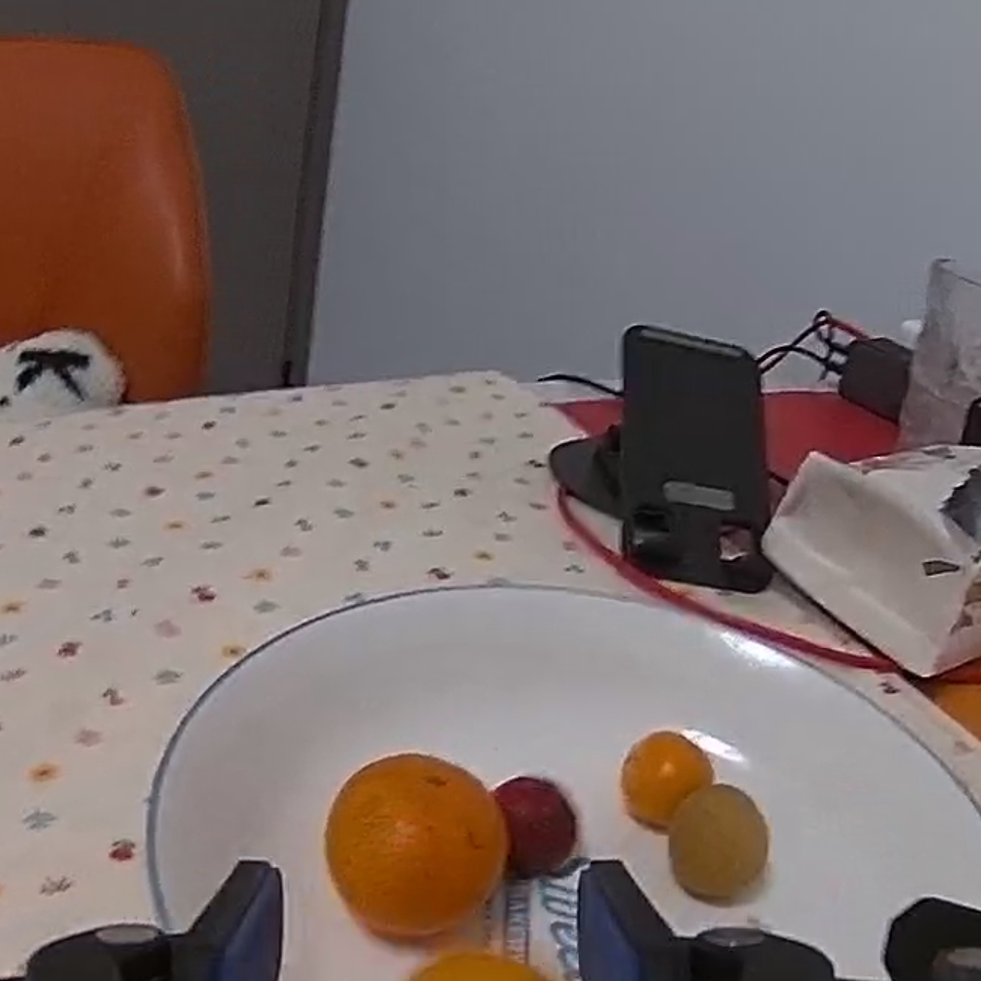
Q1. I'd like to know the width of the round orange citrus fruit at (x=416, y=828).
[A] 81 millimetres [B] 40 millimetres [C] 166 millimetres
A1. [B]

